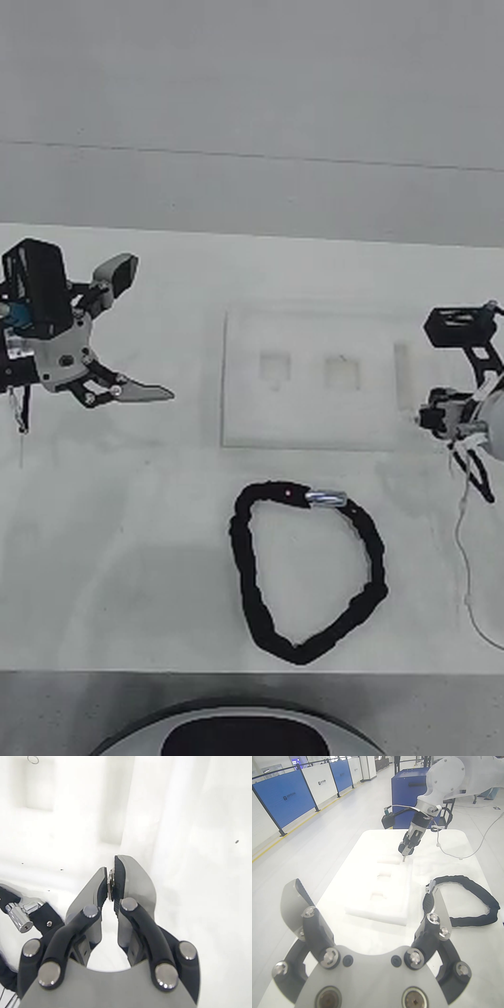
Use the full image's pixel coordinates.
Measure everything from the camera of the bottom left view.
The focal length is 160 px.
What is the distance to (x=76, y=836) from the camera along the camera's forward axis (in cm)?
17.5

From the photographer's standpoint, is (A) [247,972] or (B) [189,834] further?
(A) [247,972]

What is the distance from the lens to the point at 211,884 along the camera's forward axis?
18.9 cm

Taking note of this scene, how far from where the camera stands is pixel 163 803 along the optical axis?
6.25 inches

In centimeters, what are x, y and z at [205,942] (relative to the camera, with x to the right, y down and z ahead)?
(10.0, 7.6, 21.9)

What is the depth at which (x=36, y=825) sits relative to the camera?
17.0cm

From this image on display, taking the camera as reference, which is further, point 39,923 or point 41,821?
point 39,923

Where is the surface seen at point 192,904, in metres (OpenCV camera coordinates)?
(0.078, 0.026, 0.200)

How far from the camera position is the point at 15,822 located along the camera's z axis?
0.556 feet

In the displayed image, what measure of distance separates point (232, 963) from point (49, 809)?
29.3 centimetres

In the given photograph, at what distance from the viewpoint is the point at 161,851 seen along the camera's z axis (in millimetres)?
178

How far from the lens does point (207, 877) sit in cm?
18.6

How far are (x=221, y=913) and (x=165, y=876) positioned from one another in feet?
0.253

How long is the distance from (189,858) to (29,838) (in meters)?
0.184

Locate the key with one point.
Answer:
(109, 885)

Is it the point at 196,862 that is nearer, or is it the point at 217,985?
the point at 196,862

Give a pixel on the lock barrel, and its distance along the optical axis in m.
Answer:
(21, 916), 0.196 m

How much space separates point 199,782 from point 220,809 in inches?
1.30

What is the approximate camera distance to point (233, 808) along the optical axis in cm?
15.8
